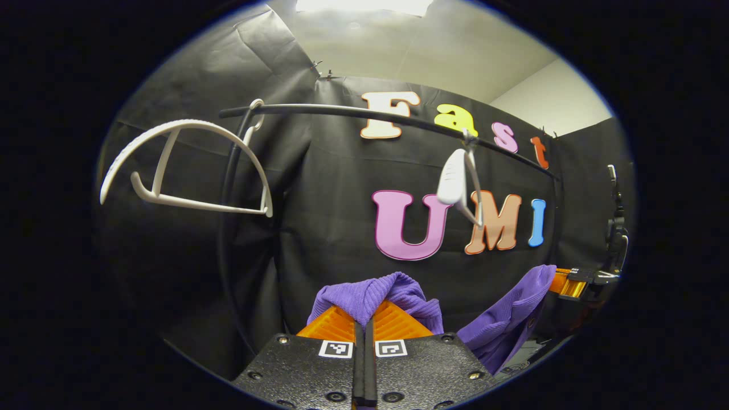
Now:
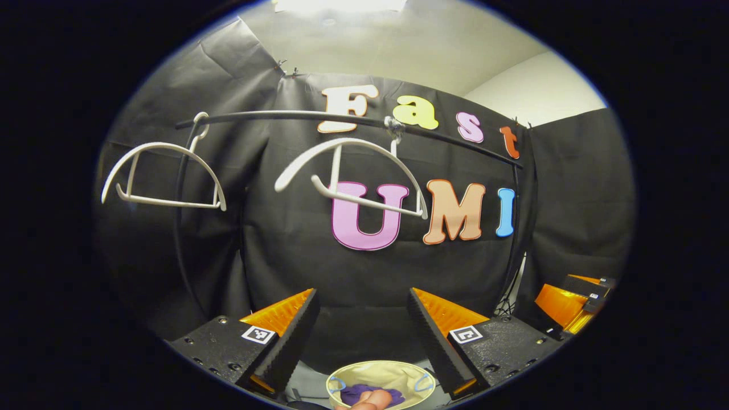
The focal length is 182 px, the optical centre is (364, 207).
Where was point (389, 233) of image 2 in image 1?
[432, 243]
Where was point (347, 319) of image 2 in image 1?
hidden
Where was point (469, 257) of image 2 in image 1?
[503, 267]
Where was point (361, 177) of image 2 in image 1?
[406, 186]
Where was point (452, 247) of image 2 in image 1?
[489, 257]
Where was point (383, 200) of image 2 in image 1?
[428, 210]
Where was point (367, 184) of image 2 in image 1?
[412, 193]
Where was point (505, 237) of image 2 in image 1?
[536, 247]
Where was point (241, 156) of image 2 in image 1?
[281, 159]
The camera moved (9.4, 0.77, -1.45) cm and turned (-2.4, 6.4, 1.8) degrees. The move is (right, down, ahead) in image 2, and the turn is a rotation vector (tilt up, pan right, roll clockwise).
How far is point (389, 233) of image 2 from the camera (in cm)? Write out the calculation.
In image 1: (432, 243)
Lens distortion: too large to triangulate
Depth ~ 66.7 cm
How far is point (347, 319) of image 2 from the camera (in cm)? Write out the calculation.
In image 1: hidden, so can't triangulate
Depth ~ 60.0 cm
